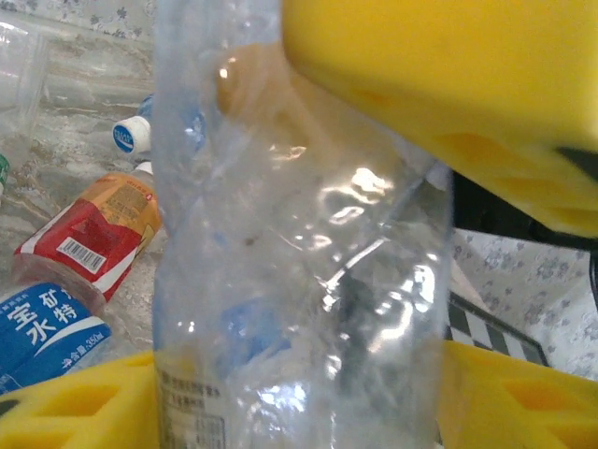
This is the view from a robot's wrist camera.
Prompt: depth from camera for the red-labelled bottle located at 93,234
Use a full sentence.
Response: Seen from the camera, the red-labelled bottle located at 93,234 lies at a depth of 22.6 cm.

Prompt: Measure the straight-line distance from the red-labelled bottle located at 93,234 to pixel 429,109. Use a full sentence.
Response: The red-labelled bottle located at 93,234 and pixel 429,109 sit about 23.4 cm from each other.

Prompt: Pixel 176,258 is how far from pixel 15,215? Use a full sentence.
Response: distance from pixel 15,215 to pixel 176,258 is roughly 26.5 cm

Prompt: How far is it from pixel 15,164 over to pixel 562,430? Use a full sentence.
Response: The segment joining pixel 15,164 and pixel 562,430 has a length of 34.0 cm.

